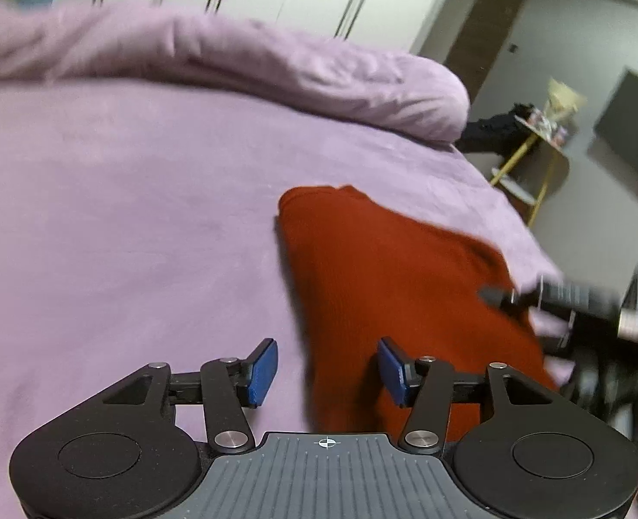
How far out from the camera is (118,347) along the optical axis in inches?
6.67

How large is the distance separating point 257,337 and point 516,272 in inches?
14.82

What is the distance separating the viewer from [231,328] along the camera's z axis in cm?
21.2

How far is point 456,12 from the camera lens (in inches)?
103.31

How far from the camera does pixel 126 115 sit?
0.401 metres

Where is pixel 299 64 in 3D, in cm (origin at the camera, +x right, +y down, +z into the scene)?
(-4.2, -40.0, 57.8)

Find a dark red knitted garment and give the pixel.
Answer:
(394,276)

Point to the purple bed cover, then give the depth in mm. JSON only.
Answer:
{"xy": [131, 224], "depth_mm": 248}

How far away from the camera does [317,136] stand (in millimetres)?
526

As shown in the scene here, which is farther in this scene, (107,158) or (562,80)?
(562,80)

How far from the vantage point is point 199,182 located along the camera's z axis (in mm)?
324

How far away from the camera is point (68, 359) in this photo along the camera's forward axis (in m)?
0.148

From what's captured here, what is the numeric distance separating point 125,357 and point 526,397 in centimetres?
20.4

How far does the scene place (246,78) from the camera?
0.591m

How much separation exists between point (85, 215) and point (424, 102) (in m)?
0.724

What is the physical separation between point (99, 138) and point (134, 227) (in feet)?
0.667

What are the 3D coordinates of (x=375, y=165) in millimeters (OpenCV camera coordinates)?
(92, -153, 507)

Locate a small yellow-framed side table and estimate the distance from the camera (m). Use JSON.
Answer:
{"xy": [537, 155], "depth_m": 1.767}

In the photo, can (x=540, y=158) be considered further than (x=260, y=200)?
Yes

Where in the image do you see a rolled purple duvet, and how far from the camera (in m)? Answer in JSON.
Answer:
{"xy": [247, 68], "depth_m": 0.569}
